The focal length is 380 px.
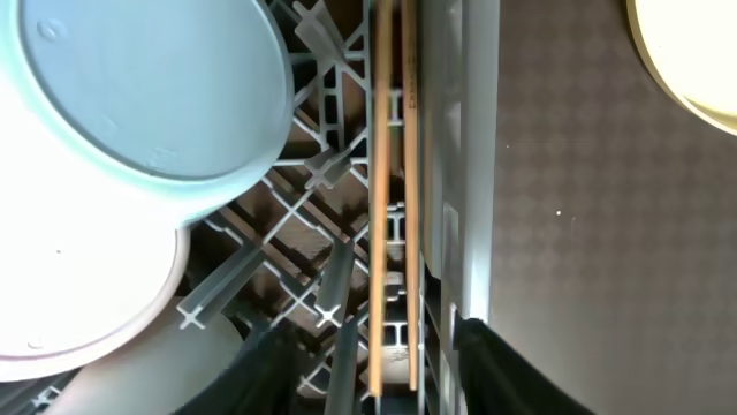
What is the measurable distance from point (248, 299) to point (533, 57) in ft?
0.713

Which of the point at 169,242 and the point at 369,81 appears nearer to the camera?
the point at 169,242

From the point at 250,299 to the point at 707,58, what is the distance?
29.1cm

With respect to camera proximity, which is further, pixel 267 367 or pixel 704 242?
pixel 704 242

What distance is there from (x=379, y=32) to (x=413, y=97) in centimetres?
3.5

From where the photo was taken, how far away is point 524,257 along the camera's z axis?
23.0 centimetres

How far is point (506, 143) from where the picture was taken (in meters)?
0.215

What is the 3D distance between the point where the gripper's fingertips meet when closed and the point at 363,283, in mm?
132

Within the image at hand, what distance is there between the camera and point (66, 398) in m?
0.147

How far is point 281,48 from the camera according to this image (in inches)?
5.79

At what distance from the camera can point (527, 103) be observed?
0.210 m

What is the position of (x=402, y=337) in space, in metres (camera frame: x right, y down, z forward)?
(0.019, 0.079, 0.230)

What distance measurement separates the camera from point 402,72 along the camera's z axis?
18.8 cm

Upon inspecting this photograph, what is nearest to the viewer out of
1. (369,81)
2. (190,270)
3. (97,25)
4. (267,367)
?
(267,367)

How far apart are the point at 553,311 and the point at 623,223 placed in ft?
0.226

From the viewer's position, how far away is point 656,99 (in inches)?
8.21

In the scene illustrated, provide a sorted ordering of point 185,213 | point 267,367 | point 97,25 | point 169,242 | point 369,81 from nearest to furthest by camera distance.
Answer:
point 267,367
point 97,25
point 185,213
point 169,242
point 369,81

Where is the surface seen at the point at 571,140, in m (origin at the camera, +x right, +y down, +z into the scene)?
(0.115, -0.039, 0.214)

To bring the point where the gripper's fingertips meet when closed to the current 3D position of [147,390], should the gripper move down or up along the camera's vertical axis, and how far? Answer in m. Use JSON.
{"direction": "down", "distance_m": 0.043}

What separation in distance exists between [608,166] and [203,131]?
0.708 feet

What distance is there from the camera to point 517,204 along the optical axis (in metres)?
0.222

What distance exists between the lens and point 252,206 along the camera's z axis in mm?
218

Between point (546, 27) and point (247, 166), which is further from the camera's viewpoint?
point (546, 27)

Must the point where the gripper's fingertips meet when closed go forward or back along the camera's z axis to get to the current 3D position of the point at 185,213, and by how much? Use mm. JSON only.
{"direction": "forward", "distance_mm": 34}

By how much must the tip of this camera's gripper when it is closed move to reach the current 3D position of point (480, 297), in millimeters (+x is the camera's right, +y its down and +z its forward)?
(40, -2, 36)

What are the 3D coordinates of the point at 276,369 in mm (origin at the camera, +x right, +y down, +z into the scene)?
(-16, 27, 63)

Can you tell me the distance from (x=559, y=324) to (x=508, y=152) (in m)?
0.117
